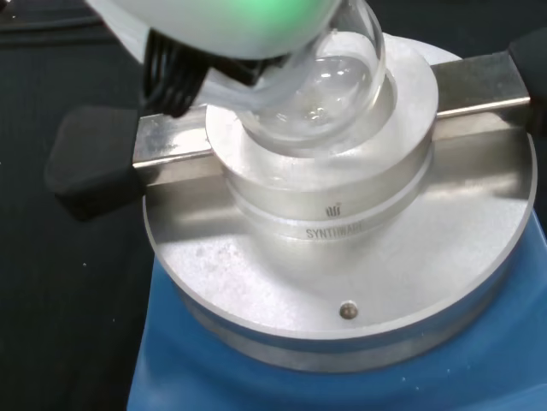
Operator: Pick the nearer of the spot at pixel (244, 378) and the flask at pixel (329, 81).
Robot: The flask at pixel (329, 81)
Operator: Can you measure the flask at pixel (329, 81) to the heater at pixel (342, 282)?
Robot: ~2.5 inches
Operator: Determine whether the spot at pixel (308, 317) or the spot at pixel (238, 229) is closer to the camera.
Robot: The spot at pixel (308, 317)
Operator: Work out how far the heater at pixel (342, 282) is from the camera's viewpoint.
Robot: ~6.5 inches
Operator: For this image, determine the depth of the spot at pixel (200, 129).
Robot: ~7.4 inches
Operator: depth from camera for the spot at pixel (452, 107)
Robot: ~6.8 inches
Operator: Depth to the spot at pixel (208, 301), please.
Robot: ~6.7 inches
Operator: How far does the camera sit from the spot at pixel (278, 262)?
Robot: ~6.9 inches
